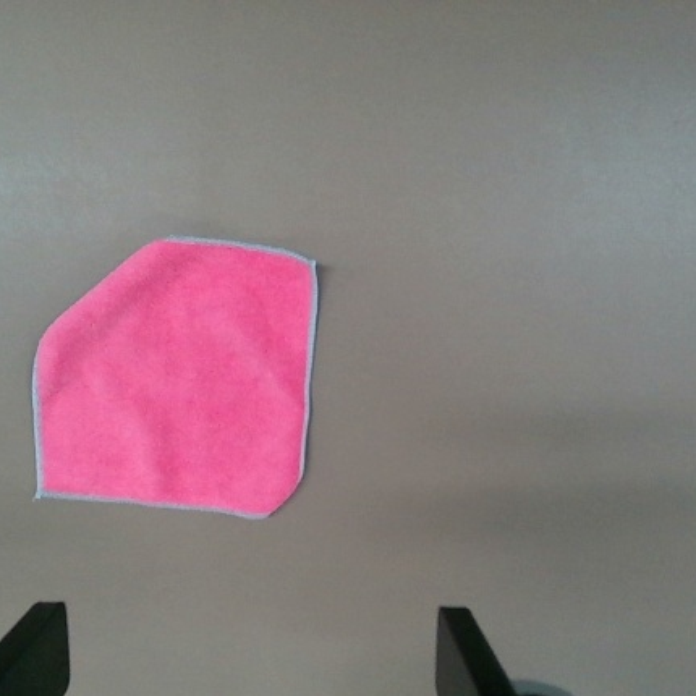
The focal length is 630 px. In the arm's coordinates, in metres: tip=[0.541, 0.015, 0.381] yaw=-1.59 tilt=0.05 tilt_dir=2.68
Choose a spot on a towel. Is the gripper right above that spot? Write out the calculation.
Towel: at (172, 379)
Where the gripper would land: (292, 391)
Offset right in the picture ≈ -0.103 m
Offset up in the picture ≈ 0.011 m
Picture right, in the arm's axes = (cos(yaw), sin(yaw)) = (cos(-1.59), sin(-1.59)) = (-0.019, -1.000)
Picture up, in the arm's axes = (-sin(yaw), cos(yaw)) = (1.000, -0.019)
Move = offset right × picture right + offset up × picture up = -0.103 × (-0.019, -1.000) + 0.011 × (1.000, -0.019) = (0.013, 0.103) m
New position = tip + move = (0.541, 0.015) + (0.013, 0.103) = (0.554, 0.118) m
Distance to move = √(0.013² + 0.103²) = 0.104 m
Lined up (within 0.02 m)? 0.104 ≥ 0.02, so no
